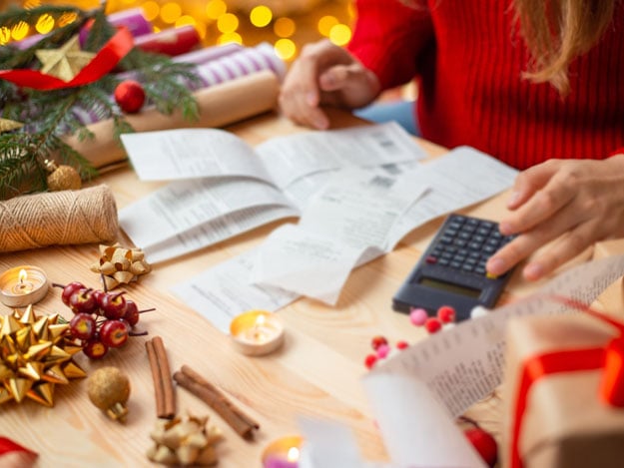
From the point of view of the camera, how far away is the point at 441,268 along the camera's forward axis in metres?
0.83

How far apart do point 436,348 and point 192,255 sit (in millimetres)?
428

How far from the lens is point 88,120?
3.65 feet

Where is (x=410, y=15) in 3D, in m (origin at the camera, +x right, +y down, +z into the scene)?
(0.18, -0.40, 1.35)

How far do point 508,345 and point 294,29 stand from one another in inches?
93.8

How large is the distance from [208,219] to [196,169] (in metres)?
0.10

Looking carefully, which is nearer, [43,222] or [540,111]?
[43,222]

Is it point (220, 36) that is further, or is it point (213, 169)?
point (220, 36)

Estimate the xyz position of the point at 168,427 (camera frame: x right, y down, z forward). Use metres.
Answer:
(-0.12, 0.16, 0.63)

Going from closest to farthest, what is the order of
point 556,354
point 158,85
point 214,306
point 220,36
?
point 556,354
point 214,306
point 158,85
point 220,36

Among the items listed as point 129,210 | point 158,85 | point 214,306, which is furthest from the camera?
point 158,85

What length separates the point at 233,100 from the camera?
1192 millimetres

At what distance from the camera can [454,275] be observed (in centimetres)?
82

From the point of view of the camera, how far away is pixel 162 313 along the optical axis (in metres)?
0.81

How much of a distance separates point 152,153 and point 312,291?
0.37 m

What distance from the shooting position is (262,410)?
67 cm

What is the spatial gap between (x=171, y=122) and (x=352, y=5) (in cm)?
170

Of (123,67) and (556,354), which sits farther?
(123,67)

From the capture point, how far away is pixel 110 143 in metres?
1.08

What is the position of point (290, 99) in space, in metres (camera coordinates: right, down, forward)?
(-0.04, -0.22, 1.22)

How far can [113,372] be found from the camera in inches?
26.3

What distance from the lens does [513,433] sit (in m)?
0.48

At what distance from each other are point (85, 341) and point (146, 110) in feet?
1.71
